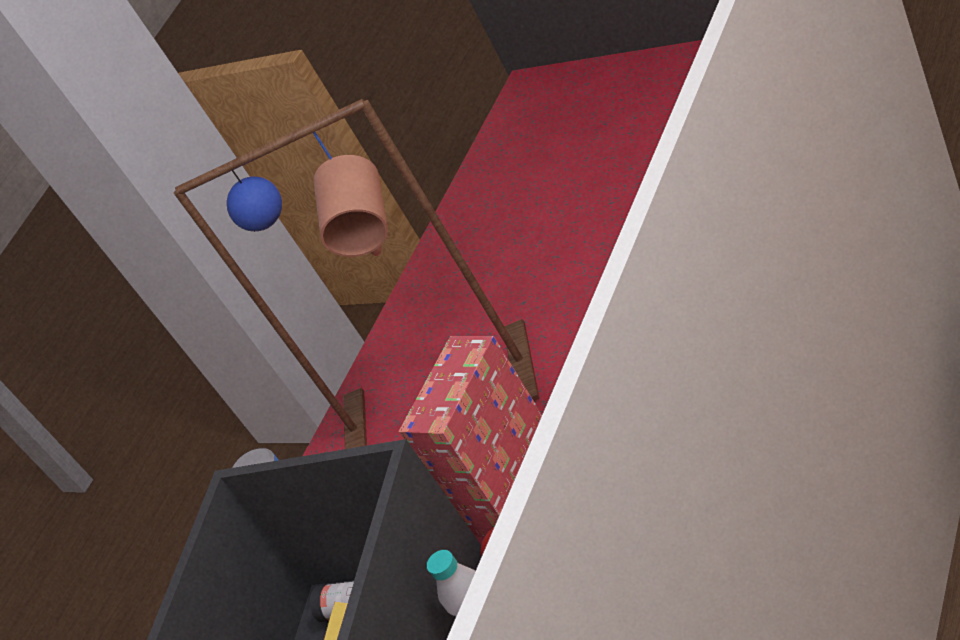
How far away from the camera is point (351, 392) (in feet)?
6.674

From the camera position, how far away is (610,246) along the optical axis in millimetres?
2032

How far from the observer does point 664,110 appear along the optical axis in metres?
2.216

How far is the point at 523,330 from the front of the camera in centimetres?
196.5

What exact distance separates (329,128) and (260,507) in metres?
1.462

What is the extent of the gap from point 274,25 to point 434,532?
355.9 cm

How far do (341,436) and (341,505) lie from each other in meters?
0.331

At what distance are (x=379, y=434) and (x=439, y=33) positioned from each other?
254.4cm

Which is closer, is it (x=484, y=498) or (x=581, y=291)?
(x=484, y=498)

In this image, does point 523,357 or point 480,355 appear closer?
point 480,355

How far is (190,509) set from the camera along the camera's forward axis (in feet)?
10.433

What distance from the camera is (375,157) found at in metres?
3.932

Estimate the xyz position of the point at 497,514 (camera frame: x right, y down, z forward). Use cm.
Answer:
(2.0, 22.8, 167.6)

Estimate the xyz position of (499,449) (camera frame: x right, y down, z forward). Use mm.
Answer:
(23, 152, 1679)

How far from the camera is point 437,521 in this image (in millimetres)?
1608

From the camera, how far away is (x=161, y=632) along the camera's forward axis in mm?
1533

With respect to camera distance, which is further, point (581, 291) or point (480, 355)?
point (581, 291)

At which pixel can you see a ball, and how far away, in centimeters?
[254, 204], 170.2 centimeters
